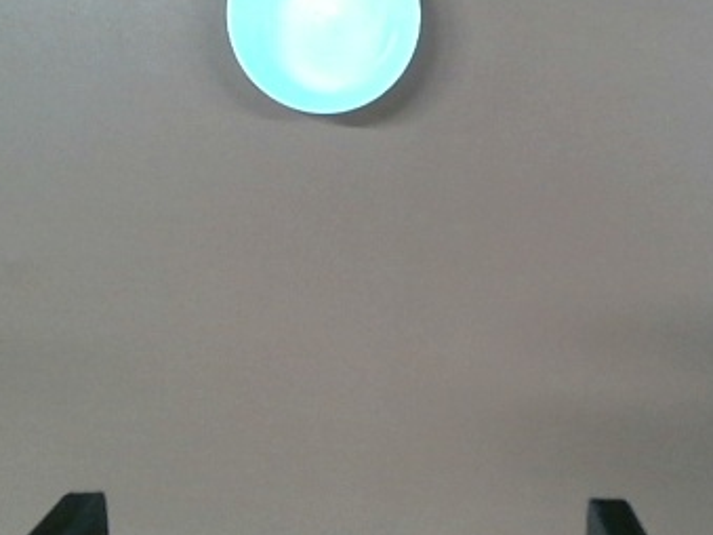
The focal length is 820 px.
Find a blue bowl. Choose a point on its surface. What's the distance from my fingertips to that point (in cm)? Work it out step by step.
Where the fingertips would meet: pixel (355, 516), depth ≈ 16.4 cm
Blue bowl: pixel (322, 1), depth ≈ 53.6 cm
Ahead = object depth - fingertip depth = 53.6 - 16.4 = 37.2 cm
Right of the fingertips ≈ -4.6 cm
Down from the fingertips ≈ -20.4 cm
Distance = √(ahead² + right² + down²) = √(37.2² + (-4.6)² + (-20.4)²) = 42.7 cm
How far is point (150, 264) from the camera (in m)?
0.572
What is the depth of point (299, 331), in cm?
57.5
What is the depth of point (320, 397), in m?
0.581
